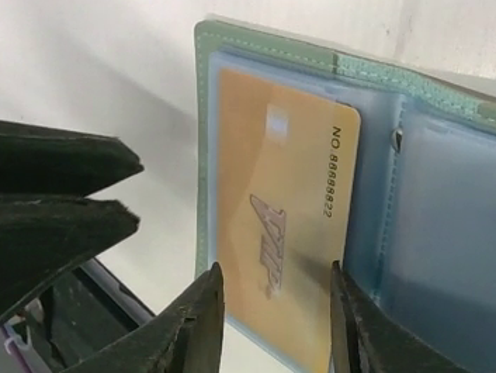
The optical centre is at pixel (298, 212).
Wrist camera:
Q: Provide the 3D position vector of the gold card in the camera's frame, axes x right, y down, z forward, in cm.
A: (-0.3, -1.9, 15.1)
